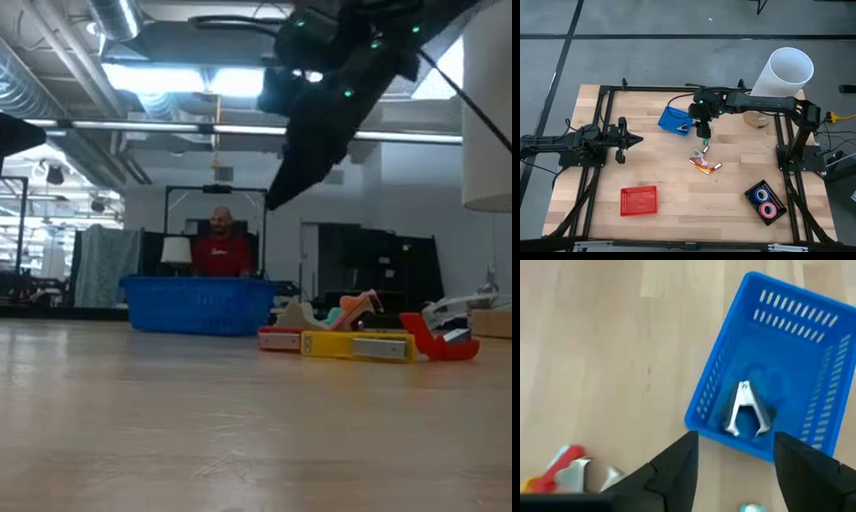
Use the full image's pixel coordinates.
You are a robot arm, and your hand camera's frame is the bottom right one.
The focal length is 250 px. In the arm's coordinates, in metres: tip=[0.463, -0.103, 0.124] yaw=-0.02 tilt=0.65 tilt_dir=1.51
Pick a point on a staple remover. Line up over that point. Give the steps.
Staple remover: pixel (744, 397)
Going straight down, the gripper lands at: (721, 460)
Offset right in the picture ≈ 0.022 m
Offset up in the picture ≈ 0.057 m
Picture right, in the arm's axes = (cos(yaw), sin(yaw)) = (cos(-0.02), sin(-0.02)) = (1.000, -0.020)
Picture up, in the arm's axes = (-sin(yaw), cos(yaw)) = (0.020, 1.000)
Move = offset right × picture right + offset up × picture up = 0.022 × (1.000, -0.020) + 0.057 × (0.020, 1.000) = (0.023, 0.057) m
Goal = tip + move = (0.463, -0.103) + (0.023, 0.057) = (0.486, -0.046) m
Distance to move = √(0.023² + 0.057²) = 0.061 m
Lined up to begin with (within 0.02 m)? 0.061 ≥ 0.02, so no
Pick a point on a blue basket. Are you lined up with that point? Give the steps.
Blue basket: pixel (779, 369)
Going straight down, the gripper lands at: (721, 460)
Offset right in the picture ≈ 0.060 m
Offset up in the picture ≈ 0.091 m
Picture right, in the arm's axes = (cos(yaw), sin(yaw)) = (cos(-0.02), sin(-0.02)) = (1.000, -0.020)
Picture up, in the arm's axes = (-sin(yaw), cos(yaw)) = (0.020, 1.000)
Move = offset right × picture right + offset up × picture up = 0.060 × (1.000, -0.020) + 0.091 × (0.020, 1.000) = (0.062, 0.090) m
Goal = tip + move = (0.463, -0.103) + (0.062, 0.090) = (0.525, -0.013) m
Distance to move = √(0.062² + 0.090²) = 0.109 m
Lined up (within 0.02 m)? 0.109 ≥ 0.02, so no
